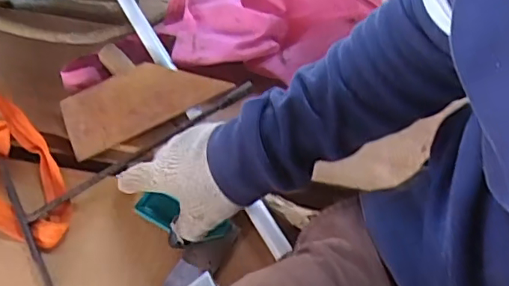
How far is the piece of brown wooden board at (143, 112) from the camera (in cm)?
62.8
